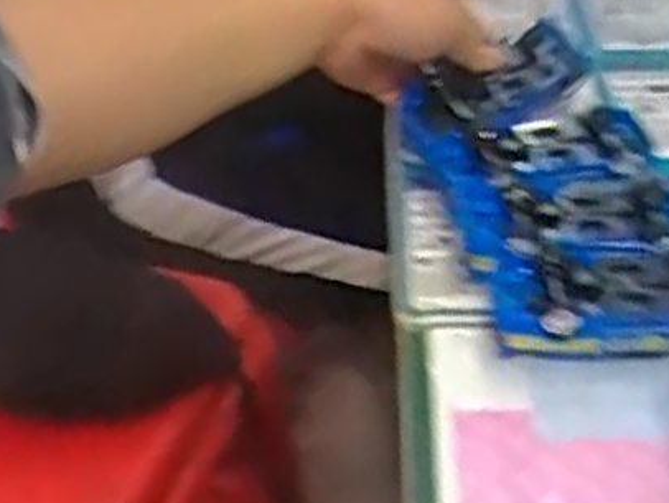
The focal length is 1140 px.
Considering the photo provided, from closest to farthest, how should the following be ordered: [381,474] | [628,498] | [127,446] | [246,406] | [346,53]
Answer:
[628,498], [346,53], [127,446], [246,406], [381,474]

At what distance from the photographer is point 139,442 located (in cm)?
84.5

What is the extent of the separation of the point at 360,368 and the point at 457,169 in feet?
2.83

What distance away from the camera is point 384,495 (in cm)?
147.7

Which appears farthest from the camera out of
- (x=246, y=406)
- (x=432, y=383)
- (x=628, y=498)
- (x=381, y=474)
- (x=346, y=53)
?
(x=381, y=474)

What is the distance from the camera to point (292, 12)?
72.3cm

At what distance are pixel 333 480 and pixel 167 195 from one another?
22.46 inches

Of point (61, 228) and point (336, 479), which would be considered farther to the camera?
point (336, 479)

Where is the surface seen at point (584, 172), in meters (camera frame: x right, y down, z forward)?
(0.151, -0.048, 0.687)

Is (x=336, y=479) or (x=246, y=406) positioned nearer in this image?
(x=246, y=406)

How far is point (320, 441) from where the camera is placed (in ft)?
5.03

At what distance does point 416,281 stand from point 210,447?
11.61 inches

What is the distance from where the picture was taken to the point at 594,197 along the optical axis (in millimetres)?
657

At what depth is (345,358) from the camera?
1.55 meters

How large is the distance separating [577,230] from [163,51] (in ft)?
1.06

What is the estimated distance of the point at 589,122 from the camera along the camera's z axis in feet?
2.42

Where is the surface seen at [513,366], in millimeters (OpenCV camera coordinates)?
(94, 60, 594)

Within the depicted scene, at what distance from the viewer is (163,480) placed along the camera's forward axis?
2.780 feet

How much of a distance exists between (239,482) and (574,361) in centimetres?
58.8

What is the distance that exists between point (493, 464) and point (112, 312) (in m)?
0.45

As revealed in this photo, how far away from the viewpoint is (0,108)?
20.16 inches

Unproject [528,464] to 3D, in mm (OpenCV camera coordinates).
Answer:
(94, 103, 546)

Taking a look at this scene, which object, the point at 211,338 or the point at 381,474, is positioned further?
the point at 381,474
